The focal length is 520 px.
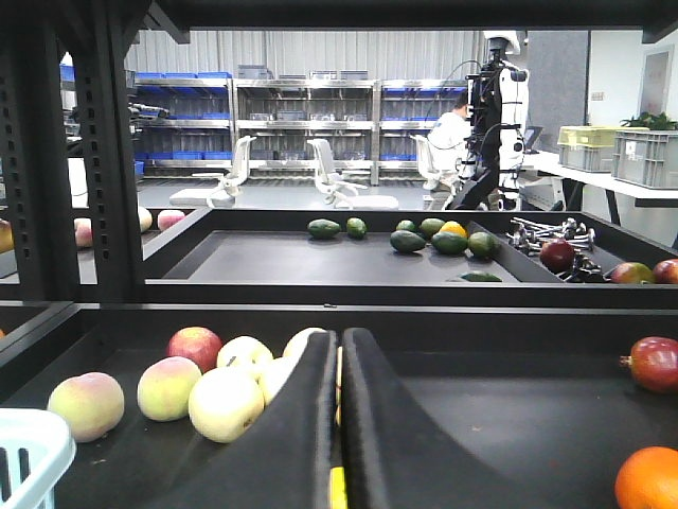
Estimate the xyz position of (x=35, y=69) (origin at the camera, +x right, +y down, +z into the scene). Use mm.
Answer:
(-462, -261, 814)

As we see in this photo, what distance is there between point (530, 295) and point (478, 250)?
1.371ft

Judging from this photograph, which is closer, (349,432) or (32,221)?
(349,432)

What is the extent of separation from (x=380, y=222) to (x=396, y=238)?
0.23m

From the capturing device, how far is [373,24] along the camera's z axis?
3.721 ft

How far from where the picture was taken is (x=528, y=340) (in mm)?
823

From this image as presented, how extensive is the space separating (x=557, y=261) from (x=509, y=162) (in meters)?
1.22

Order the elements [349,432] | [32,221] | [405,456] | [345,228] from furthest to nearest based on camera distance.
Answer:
[345,228]
[32,221]
[349,432]
[405,456]

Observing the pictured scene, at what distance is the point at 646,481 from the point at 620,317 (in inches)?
15.89

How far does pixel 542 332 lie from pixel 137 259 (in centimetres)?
67.3

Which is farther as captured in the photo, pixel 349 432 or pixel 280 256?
pixel 280 256

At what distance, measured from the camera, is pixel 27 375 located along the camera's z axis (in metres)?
0.68

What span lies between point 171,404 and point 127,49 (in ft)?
1.91

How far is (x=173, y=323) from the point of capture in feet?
2.70

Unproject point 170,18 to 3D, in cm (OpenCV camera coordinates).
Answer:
(-32.9, -43.7, 104.6)

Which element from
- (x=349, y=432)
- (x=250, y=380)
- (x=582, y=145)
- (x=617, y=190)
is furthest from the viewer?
(x=582, y=145)

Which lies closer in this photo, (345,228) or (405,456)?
(405,456)

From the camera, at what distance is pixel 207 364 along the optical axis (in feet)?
2.35

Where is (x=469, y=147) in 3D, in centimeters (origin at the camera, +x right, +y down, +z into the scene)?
(64.7, -44.0, 253.5)

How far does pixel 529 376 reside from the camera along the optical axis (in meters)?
0.76

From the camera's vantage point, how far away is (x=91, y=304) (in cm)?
84.0

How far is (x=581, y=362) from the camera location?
2.629 feet

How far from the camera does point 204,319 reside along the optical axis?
819 millimetres
